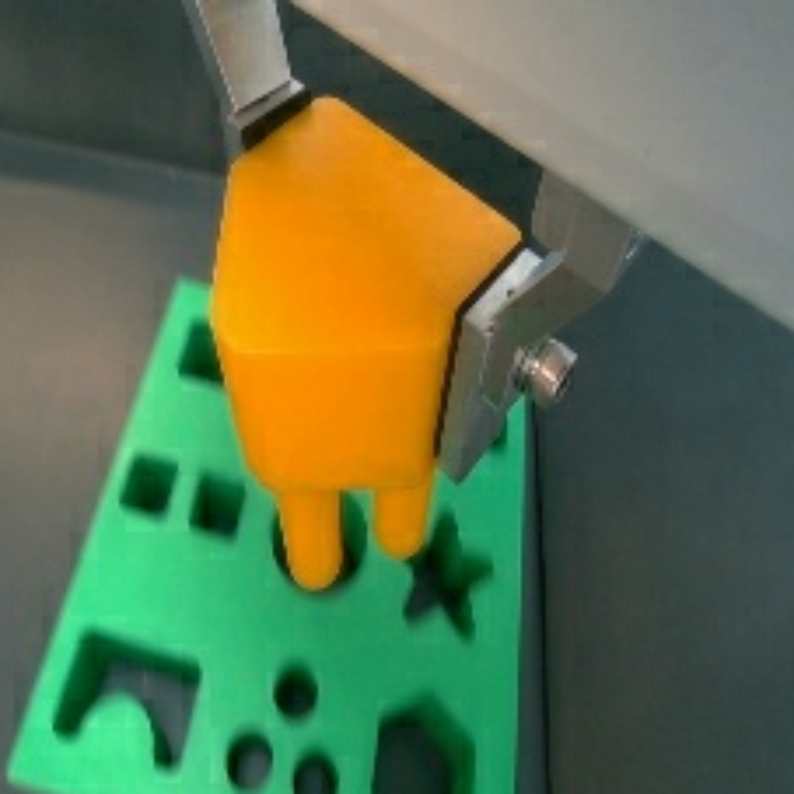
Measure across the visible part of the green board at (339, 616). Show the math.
Real size ~ 22.7 cm
Edge pixels: (93, 530), (516, 678)
Size in the image = sqrt((516 - 93)**2 + (678 - 530)**2) = 448 px
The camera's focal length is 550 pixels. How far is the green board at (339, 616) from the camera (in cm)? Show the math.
Distance = focal length * real size / size in the image = 550 * 22.7 / 448 = 27.9 cm
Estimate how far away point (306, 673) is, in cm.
27.9
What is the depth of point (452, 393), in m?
0.119
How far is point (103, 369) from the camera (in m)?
0.382
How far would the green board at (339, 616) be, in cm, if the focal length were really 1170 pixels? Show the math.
Distance = focal length * real size / size in the image = 1170 * 22.7 / 448 = 59.3 cm
